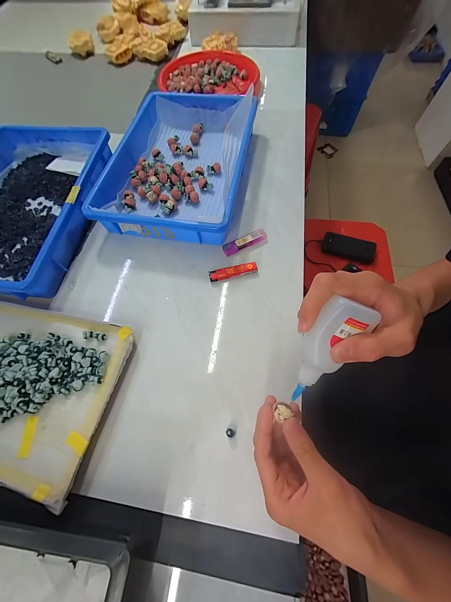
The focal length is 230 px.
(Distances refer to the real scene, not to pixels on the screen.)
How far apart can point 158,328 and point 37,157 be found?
50.8 centimetres

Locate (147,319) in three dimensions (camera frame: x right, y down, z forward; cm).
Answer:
(-12.1, 2.9, 35.1)

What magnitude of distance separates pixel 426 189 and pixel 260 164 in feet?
5.50

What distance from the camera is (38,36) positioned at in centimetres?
82.0

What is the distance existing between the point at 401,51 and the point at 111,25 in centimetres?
151.5

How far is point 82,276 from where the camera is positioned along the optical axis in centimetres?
38.6

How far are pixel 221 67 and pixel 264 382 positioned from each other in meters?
0.84

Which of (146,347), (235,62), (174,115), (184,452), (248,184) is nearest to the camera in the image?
(184,452)

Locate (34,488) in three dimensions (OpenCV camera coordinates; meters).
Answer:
(-0.212, 0.207, 0.253)

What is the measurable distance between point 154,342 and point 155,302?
0.215 feet

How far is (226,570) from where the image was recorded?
236 millimetres

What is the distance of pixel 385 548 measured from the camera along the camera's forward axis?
0.17 m

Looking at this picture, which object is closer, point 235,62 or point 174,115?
point 174,115

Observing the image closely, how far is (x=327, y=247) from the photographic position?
73.6cm

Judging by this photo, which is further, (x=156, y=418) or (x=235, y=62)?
(x=235, y=62)

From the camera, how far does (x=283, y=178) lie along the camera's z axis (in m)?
0.48

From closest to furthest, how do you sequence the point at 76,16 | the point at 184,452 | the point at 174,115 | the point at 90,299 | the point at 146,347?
the point at 184,452
the point at 146,347
the point at 90,299
the point at 174,115
the point at 76,16

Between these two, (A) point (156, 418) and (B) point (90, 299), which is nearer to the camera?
(A) point (156, 418)

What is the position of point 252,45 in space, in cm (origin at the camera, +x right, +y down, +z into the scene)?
(8.5, -79.0, 70.5)

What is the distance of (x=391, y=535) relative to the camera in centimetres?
17.7

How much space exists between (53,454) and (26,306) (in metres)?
0.23

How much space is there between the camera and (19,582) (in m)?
0.23

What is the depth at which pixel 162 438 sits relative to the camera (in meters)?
0.28
